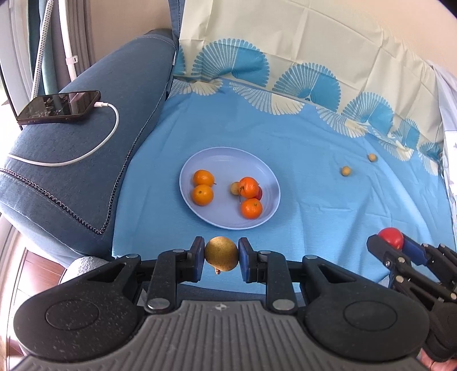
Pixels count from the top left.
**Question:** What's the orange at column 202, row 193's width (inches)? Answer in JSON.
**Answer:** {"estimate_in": 1.4}

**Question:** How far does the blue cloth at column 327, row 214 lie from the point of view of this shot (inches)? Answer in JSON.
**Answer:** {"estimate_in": 16.4}

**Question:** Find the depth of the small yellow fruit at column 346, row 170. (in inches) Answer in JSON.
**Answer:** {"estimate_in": 19.4}

